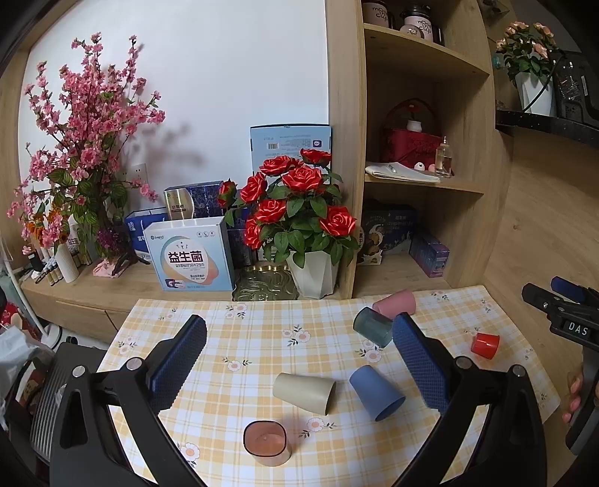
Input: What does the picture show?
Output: It shows a gripper's view of colourful cups on a checked tablecloth, with flowers, boxes and wooden shelves behind.
Input: what depth is the dark teal cup located at x=373, y=327 at
In centimeters, please.
Output: around 48.6 centimetres
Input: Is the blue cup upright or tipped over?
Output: Tipped
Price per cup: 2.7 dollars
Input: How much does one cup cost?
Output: 2.7 dollars
Input: i need the depth for the point located at x=264, y=287
In centimeters, please.
Output: around 74.8 centimetres
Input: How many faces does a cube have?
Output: A cube has six faces.
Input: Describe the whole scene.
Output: Several plastic cups in different colours are scattered on a table with a yellow checked, floral cloth, between the dark jaws of a gripper. Behind it, a wooden ledge holds boxes, pink blossoms and a white pot of red roses. Wooden shelves with assorted items stand to the right.
Input: Camera distance of the point at x=358, y=303, in centimeters?
Output: around 62.5 centimetres
